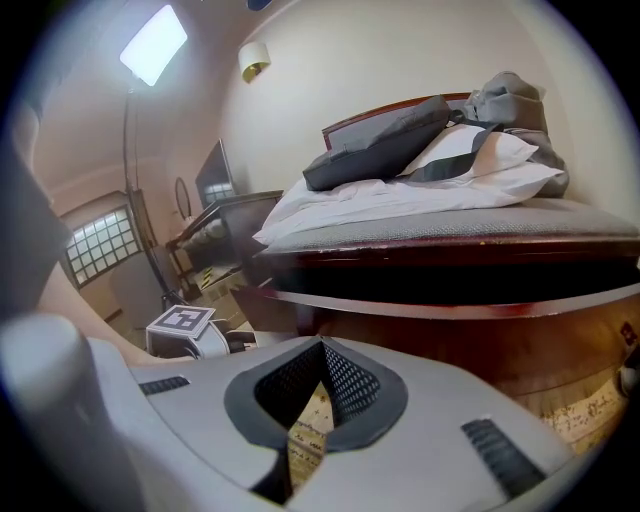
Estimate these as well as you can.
- How far is the point at (424, 182) from where the picture was taken?
(A) 24.7 cm
(B) 13.9 cm
(C) 7.8 cm
- A
- Could you tell me how far apart the point at (424, 182) and the point at (429, 197) really are?
(A) 2.6 cm
(B) 4.5 cm
(C) 1.5 cm
- B
- How far away from the viewer does the point at (429, 197) sit?
(A) 48.2 cm
(B) 22.9 cm
- B
- In terms of distance to the camera, which is greater: the point at (289, 143) or the point at (209, 139)?
(A) the point at (209, 139)
(B) the point at (289, 143)
- A
- I want the one farther from the camera, the point at (371, 256) or the point at (245, 220).
(A) the point at (245, 220)
(B) the point at (371, 256)
- A
